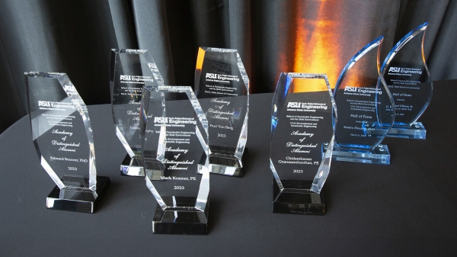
### Guess how far the award base located at (78, 197) is from the lens.
Depth: 78.1 cm.

### Guess how far the spot at pixel (425, 145) is from the lens.
Depth: 91.4 cm.

### Guess how far the spot at pixel (131, 159) is from the lens.
Depth: 86.9 cm.

### Guess how far the spot at pixel (72, 152) is from the lens.
Depth: 76.5 cm.

### Guess how far the spot at pixel (186, 194) is from the lens.
Depth: 75.3 cm.

### What's the length of the vector from the spot at pixel (425, 145) to the award base located at (78, 197)?
The distance is about 56.9 cm.

### I'm wondering how far the spot at pixel (186, 194) is from the spot at pixel (72, 152).
Close to 17.2 cm.

